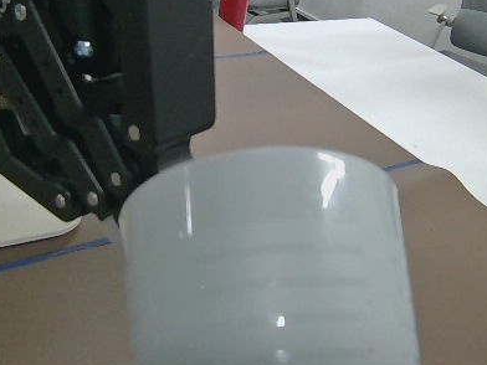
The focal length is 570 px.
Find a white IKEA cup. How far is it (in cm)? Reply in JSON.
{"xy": [268, 292], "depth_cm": 10.8}
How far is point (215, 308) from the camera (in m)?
0.109
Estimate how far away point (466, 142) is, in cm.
115.3
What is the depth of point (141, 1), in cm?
16.3
